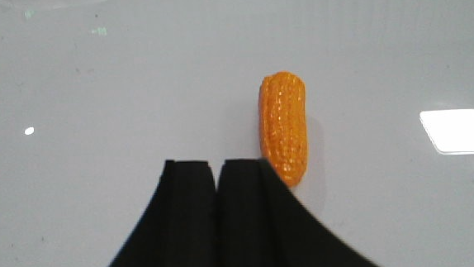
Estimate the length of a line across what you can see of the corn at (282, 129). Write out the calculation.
Real span: about 3.9 cm
Edges: (260, 130), (305, 128)
Span in the image = sqrt((305 - 260)^2 + (130 - 128)^2) = 45 px
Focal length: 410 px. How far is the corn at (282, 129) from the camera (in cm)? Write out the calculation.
Distance from the camera = focal length * real span / span in the image = 410 * 3.9 / 45 = 35.5 cm
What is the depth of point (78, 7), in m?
0.81
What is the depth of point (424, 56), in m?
0.48
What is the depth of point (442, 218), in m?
0.29
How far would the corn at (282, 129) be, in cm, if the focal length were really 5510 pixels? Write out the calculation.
Distance from the camera = focal length * real span / span in the image = 5510 * 3.9 / 45 = 477.5 cm
